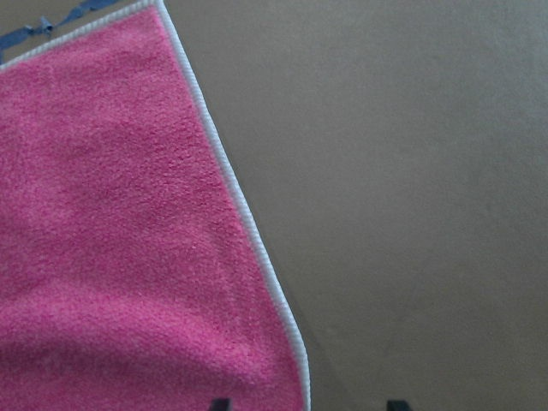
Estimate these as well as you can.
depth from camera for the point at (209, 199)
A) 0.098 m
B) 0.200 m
B
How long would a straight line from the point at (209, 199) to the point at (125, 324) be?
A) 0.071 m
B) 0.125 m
A
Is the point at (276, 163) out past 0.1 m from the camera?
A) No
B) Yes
B
